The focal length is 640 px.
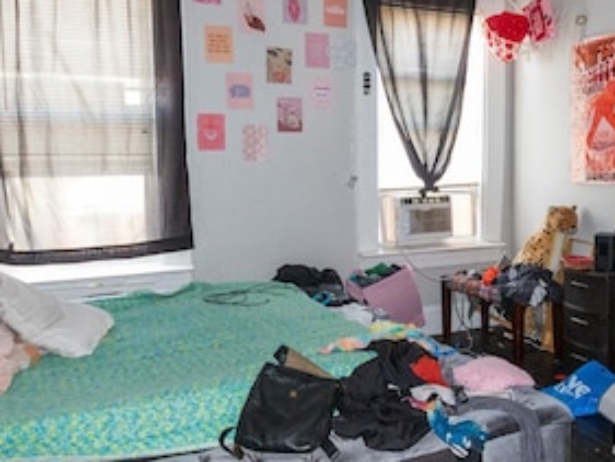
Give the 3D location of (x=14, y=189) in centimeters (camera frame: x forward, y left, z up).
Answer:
(364, 144, 22)

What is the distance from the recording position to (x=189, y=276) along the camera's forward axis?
157 inches

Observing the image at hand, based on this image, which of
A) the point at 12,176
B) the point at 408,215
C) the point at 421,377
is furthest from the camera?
the point at 408,215

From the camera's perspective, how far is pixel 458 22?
166 inches

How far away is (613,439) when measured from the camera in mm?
2737

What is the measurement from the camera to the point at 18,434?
194 cm

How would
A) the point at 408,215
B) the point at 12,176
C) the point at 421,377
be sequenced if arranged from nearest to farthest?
the point at 421,377, the point at 12,176, the point at 408,215

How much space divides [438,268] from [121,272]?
2.01m

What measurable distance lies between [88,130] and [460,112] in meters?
2.30

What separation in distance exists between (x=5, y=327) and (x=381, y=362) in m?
1.34

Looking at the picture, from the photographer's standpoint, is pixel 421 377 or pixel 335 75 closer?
pixel 421 377

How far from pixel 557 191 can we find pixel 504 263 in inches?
24.3

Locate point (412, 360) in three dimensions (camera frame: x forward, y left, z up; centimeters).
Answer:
(227, -39, -46)

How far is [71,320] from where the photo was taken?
2.64m

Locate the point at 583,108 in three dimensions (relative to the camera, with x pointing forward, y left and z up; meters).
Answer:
(3.81, -1.77, 0.78)

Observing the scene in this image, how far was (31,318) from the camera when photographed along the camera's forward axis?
254cm

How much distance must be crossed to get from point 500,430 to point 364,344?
60 cm

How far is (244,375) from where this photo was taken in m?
2.20

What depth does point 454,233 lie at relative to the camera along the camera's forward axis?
4.61m

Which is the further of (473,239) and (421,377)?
(473,239)

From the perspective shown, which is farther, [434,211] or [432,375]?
[434,211]

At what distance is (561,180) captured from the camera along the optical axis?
4075 millimetres

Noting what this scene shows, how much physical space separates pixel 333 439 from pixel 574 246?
8.54ft
